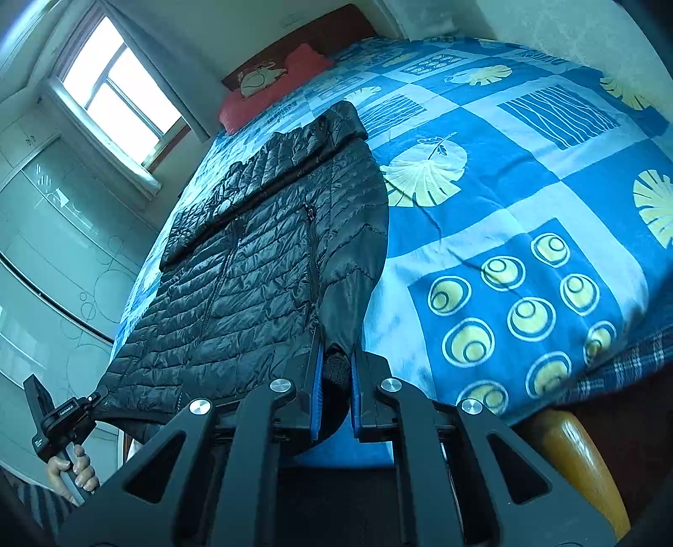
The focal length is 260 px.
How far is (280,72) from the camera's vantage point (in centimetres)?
127.7

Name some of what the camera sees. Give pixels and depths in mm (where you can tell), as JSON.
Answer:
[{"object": "wooden post", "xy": [576, 455]}, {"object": "jacket", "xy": [261, 261], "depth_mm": 286}]

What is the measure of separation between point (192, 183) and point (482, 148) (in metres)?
1.363

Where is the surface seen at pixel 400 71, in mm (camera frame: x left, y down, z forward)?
(-182, -579, 571)

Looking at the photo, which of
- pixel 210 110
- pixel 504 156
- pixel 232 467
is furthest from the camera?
pixel 210 110

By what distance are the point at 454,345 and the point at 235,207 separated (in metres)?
0.370

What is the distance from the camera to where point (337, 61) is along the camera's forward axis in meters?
1.249

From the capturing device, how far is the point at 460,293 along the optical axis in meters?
0.186

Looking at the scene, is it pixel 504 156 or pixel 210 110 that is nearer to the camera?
pixel 504 156

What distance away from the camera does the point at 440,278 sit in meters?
0.203

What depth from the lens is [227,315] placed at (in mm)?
257

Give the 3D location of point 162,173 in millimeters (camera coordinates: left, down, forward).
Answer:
(1695, -945, 1966)

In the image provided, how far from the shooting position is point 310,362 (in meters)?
0.095

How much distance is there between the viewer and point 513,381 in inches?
5.11

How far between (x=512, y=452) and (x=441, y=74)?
0.654 meters

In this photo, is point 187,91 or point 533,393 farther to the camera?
point 187,91

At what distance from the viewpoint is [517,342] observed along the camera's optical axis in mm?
142

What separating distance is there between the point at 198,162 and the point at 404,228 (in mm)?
2372
